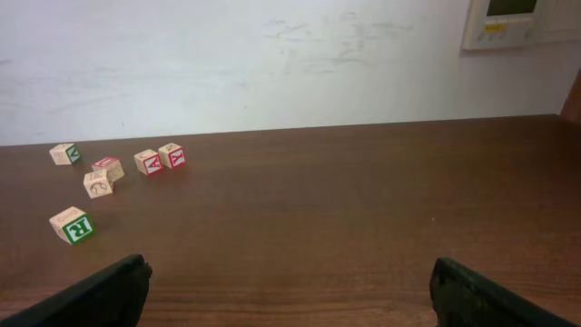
### Is the block located at (71,222) less than 17 centimeters from the gripper's fingertips? (Y/N)
N

